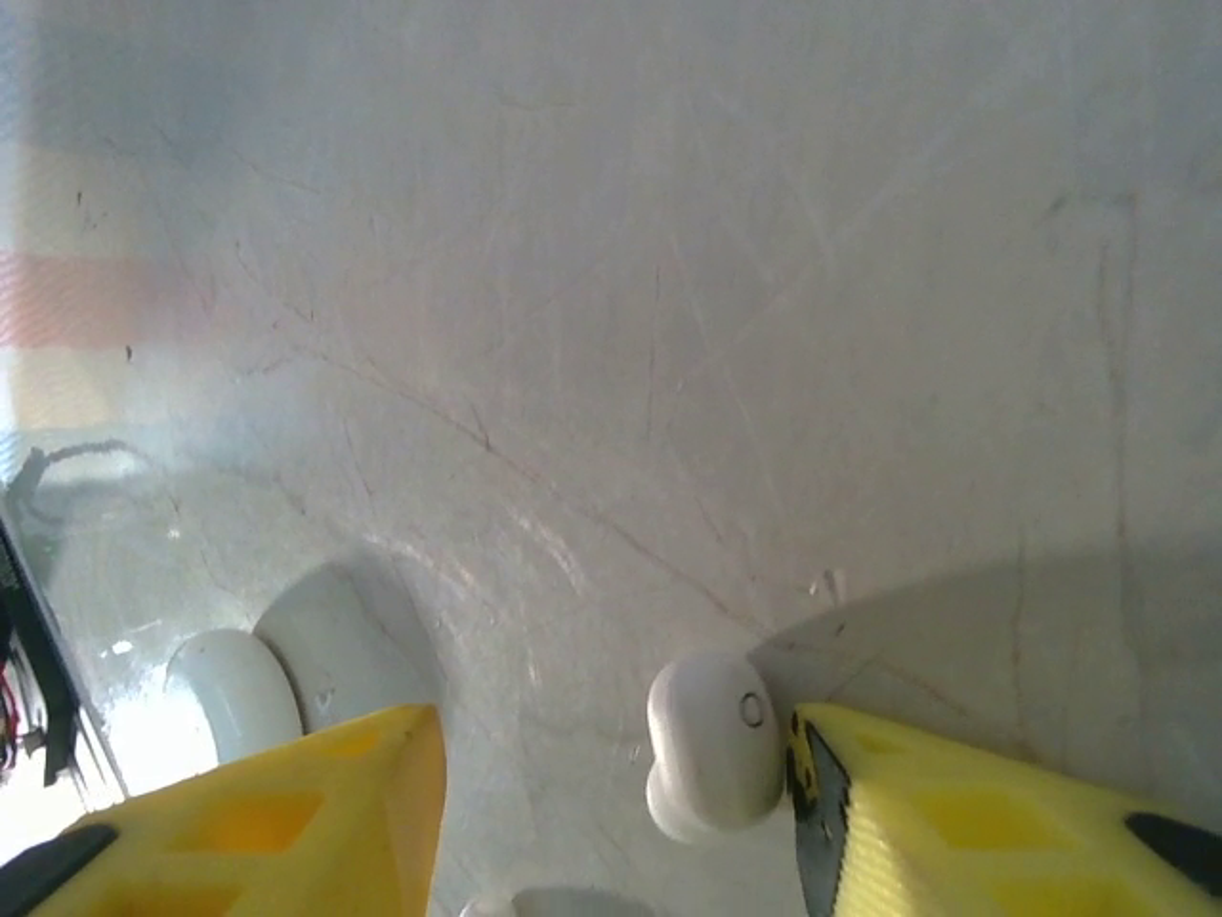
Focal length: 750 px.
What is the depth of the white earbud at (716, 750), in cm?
9.2
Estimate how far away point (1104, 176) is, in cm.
6.7
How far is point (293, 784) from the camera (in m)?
0.07
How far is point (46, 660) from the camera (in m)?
0.36
